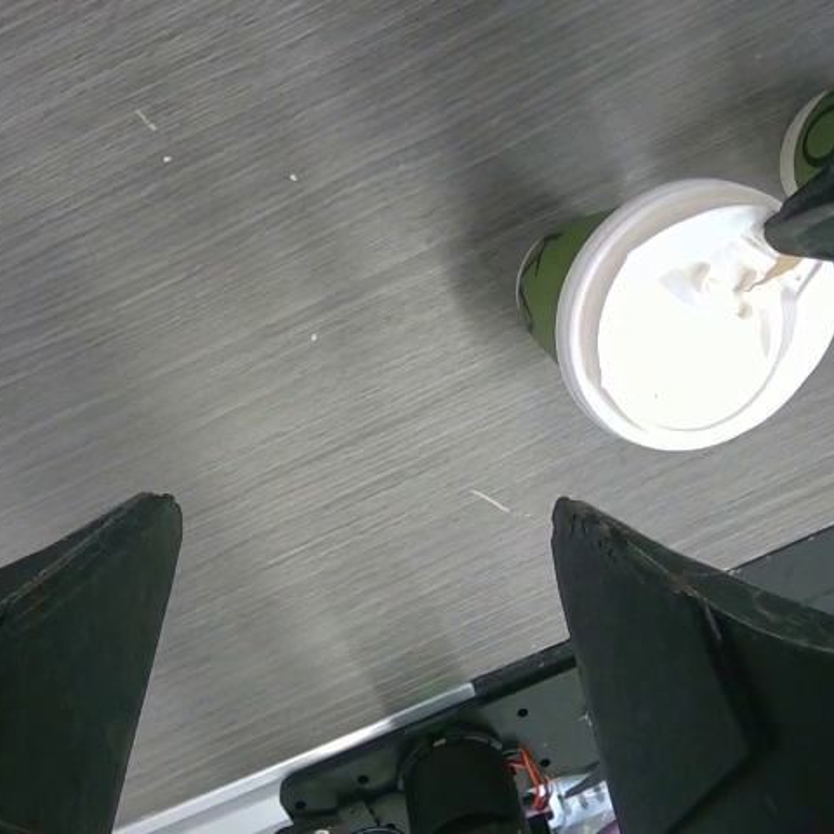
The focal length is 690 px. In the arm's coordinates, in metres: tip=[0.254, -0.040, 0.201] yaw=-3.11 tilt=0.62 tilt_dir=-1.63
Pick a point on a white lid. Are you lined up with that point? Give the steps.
White lid: pixel (699, 313)
Going straight down, the gripper lands at: (340, 359)
Gap right in the image: about 0.110 m
Gap up in the image: about 0.035 m
Image right, in the arm's axes = (cos(yaw), sin(yaw)) = (cos(-3.11), sin(-3.11)) = (-1.000, -0.032)
Image up, in the arm's axes = (-sin(yaw), cos(yaw)) = (0.032, -1.000)
Move = gap right * image right + gap up * image up = 0.110 * (-1.000, -0.032) + 0.035 * (0.032, -1.000) = (-0.109, -0.039) m
Target = tip + move = (0.254, -0.040) + (-0.109, -0.039) = (0.145, -0.079) m
Distance to move = sqrt((-0.109)^2 + (-0.039)^2) = 0.116 m
Lined up (within 0.02 m)? 0.116 >= 0.02, so no
